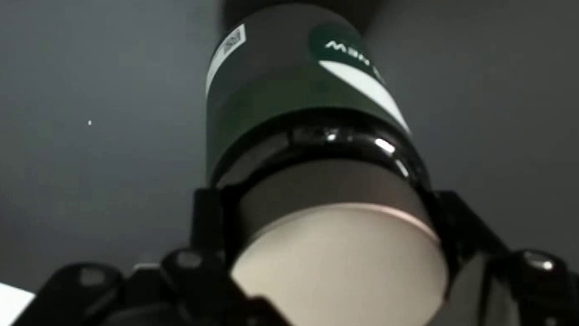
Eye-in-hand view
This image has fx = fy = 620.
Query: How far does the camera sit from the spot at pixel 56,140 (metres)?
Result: 0.296 metres.
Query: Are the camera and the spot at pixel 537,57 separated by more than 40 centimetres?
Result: No.
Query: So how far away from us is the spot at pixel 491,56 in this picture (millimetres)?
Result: 284 millimetres.
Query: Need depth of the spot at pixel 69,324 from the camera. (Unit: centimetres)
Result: 9.8 centimetres.
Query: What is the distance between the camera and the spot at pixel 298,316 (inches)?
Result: 6.0 inches.
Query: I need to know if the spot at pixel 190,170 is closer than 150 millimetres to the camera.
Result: No.
